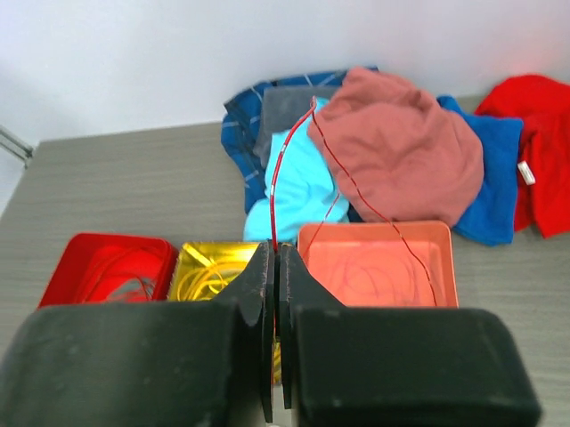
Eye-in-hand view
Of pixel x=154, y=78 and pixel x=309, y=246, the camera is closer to pixel x=309, y=246.
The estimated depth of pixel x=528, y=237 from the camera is 43.7 cm.
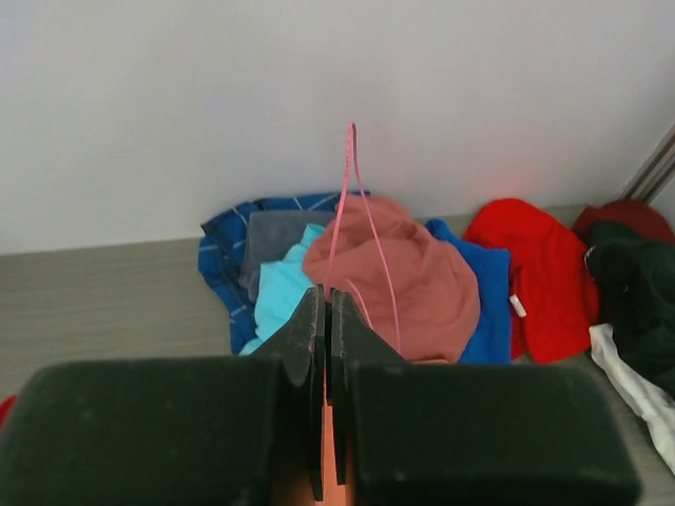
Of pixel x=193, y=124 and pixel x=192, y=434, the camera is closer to pixel x=192, y=434.
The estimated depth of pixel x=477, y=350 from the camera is 51.8 cm.
